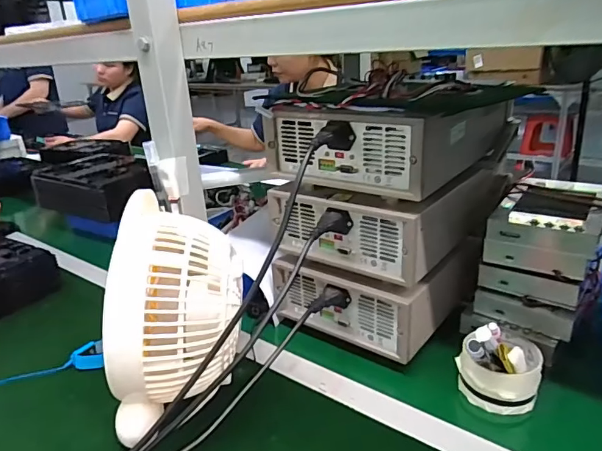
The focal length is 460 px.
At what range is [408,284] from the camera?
548mm

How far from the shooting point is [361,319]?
2.042ft

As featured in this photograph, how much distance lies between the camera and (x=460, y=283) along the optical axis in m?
0.710

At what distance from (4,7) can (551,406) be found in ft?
5.342

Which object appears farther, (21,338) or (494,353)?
(21,338)

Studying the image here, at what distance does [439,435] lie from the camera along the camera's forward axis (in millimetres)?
490

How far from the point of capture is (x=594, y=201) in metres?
0.663

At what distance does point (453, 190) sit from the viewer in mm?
600

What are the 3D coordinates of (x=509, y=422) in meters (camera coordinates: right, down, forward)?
(0.236, 0.224, 0.525)

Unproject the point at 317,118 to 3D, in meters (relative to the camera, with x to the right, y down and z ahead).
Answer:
(0.020, -0.126, 0.547)

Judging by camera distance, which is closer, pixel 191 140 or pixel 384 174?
pixel 384 174

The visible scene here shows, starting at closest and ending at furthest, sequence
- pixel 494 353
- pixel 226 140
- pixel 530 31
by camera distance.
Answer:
pixel 530 31, pixel 494 353, pixel 226 140

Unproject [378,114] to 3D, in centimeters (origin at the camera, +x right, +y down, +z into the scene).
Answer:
(8.5, -12.1, 50.8)

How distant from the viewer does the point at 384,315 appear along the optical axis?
23.28 inches

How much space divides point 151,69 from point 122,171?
24.35 inches

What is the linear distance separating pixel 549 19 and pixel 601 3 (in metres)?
0.031

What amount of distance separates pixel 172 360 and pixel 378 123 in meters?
0.330

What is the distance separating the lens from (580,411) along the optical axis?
0.603m

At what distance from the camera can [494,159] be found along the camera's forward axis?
672mm

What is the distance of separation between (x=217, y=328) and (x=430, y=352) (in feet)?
1.052

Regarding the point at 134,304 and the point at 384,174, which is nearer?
the point at 134,304

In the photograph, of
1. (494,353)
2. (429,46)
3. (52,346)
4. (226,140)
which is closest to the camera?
(429,46)

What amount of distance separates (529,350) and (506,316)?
88 mm
